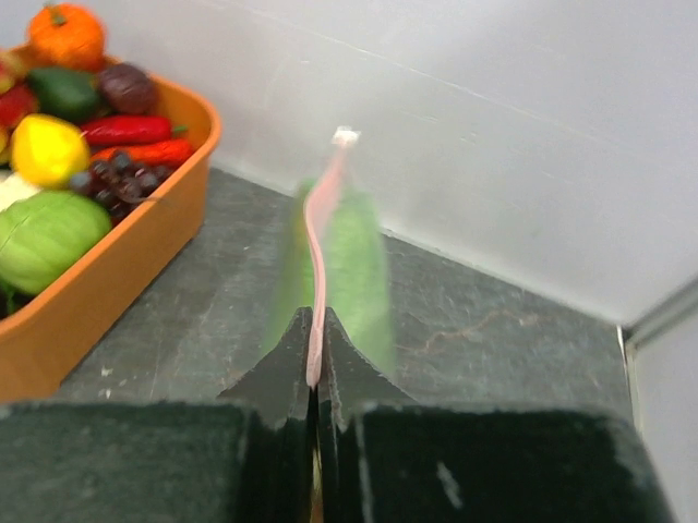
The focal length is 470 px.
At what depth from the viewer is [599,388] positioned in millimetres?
631

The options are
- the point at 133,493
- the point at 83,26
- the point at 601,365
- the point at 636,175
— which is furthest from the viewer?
the point at 601,365

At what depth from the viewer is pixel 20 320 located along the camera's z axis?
0.326 meters

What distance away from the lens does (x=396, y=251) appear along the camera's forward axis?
69.8 centimetres

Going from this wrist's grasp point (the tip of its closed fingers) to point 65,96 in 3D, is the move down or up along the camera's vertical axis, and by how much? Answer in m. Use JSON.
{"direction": "up", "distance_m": 0.187}

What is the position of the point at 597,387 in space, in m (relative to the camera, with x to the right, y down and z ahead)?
(0.321, 0.164, 0.630)

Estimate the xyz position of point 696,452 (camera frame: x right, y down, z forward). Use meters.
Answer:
(0.395, 0.219, 0.558)

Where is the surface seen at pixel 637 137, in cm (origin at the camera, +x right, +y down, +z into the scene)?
(32.5, -14.0, 55.0)

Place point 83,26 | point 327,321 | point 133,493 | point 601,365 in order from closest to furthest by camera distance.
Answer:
point 133,493 → point 327,321 → point 83,26 → point 601,365

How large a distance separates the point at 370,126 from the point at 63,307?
42.7 cm

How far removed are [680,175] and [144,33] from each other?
0.697 meters

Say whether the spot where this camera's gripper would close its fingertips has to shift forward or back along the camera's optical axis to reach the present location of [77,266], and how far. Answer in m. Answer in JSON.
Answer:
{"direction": "forward", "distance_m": 0.215}

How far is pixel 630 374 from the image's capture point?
66.6 cm

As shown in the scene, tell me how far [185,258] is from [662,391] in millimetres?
650

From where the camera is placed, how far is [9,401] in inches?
16.25

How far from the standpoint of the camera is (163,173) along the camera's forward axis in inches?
18.16

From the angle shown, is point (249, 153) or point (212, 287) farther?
point (249, 153)

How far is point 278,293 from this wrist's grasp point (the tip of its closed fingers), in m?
0.457

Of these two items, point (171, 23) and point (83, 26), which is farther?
point (171, 23)

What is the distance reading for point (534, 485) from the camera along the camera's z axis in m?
0.031

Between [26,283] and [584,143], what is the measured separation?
59.3 centimetres

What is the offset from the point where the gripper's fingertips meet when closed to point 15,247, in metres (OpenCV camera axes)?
(-0.246, -0.028, 0.197)

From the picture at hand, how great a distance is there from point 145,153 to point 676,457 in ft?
2.345

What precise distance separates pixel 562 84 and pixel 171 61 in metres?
0.501

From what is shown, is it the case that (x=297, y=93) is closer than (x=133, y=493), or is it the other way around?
(x=133, y=493)

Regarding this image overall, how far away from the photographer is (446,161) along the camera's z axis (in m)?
0.634

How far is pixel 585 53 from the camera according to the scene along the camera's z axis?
50.7 cm
